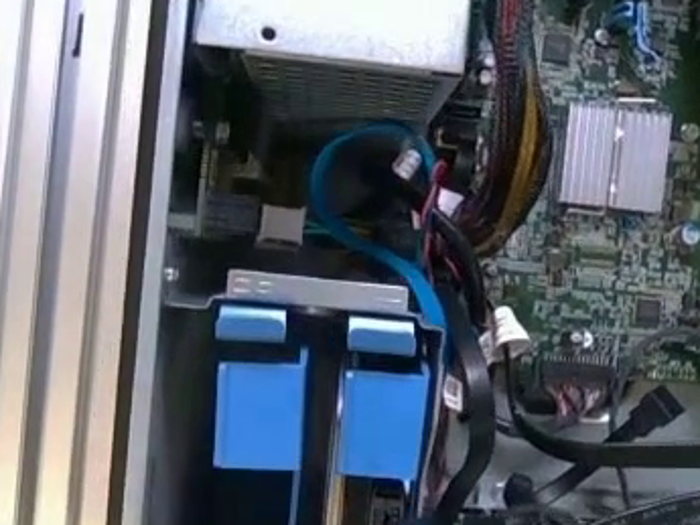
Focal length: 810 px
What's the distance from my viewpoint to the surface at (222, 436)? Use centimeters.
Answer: 19.3 cm
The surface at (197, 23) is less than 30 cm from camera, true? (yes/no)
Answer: yes
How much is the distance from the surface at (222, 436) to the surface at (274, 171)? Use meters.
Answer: 0.109 m
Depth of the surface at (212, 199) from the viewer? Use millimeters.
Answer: 209 mm
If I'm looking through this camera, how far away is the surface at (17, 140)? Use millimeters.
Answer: 346 mm
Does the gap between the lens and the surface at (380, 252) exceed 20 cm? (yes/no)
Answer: yes
